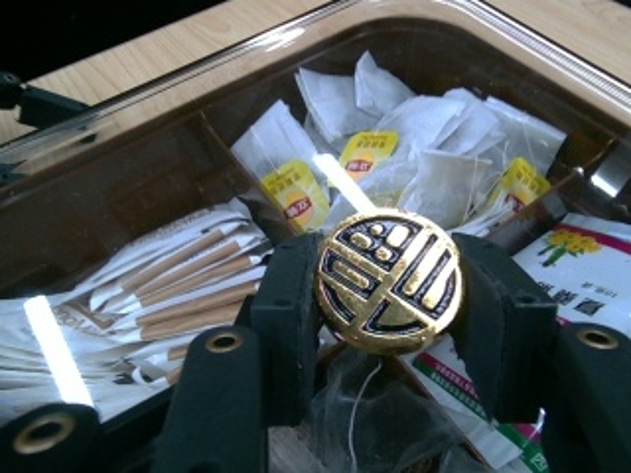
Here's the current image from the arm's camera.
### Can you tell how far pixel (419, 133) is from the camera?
0.179m.

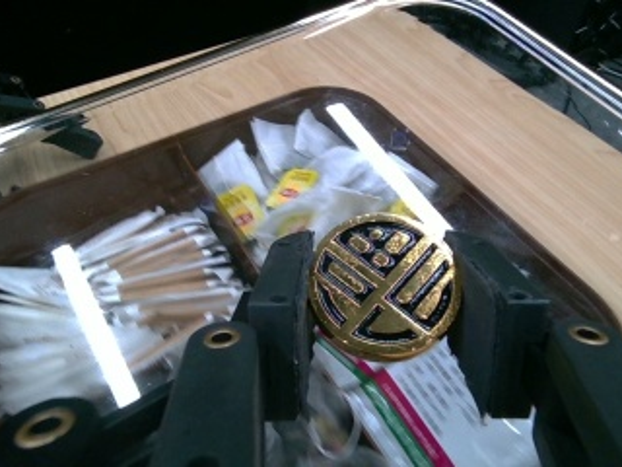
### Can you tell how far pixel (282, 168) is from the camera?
0.271m.

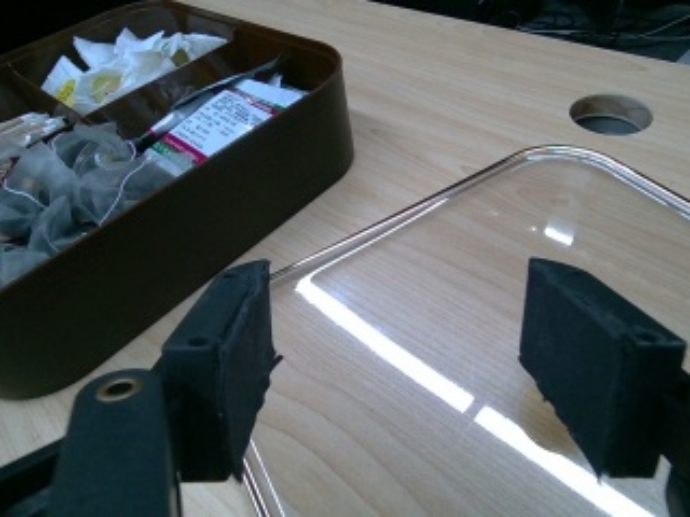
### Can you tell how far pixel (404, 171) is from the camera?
0.295m.

